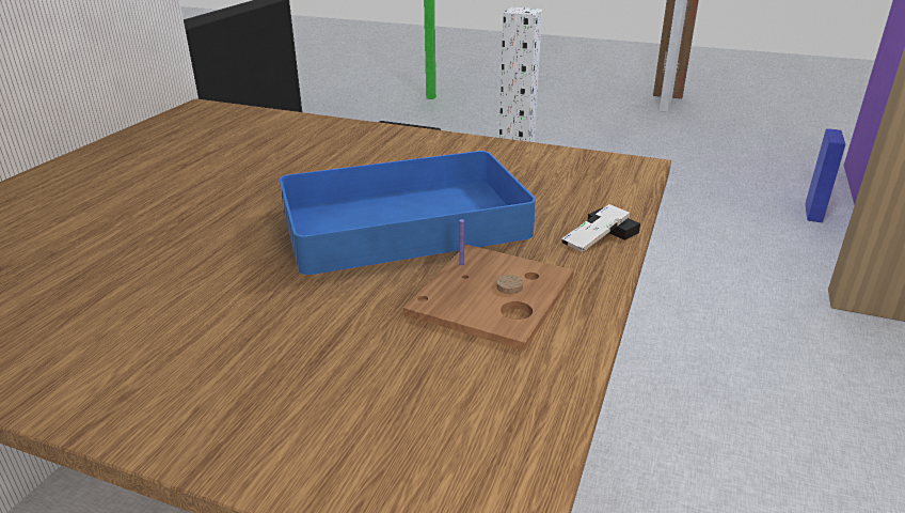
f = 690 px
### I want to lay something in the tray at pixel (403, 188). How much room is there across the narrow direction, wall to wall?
approximately 9 inches

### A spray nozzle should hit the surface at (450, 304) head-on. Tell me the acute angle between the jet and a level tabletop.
approximately 90°

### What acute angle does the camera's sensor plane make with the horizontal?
approximately 60°

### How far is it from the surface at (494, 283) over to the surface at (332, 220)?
approximately 13 inches

